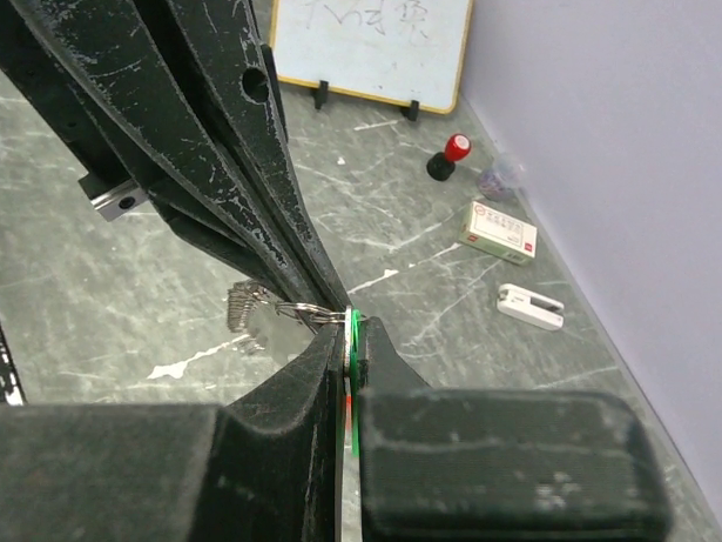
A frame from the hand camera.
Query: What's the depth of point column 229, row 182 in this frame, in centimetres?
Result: roughly 13.0 cm
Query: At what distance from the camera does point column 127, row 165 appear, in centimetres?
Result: roughly 14.6 cm
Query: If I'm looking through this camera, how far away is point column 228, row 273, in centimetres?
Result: roughly 55.2 cm
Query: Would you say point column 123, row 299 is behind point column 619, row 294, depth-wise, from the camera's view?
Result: no
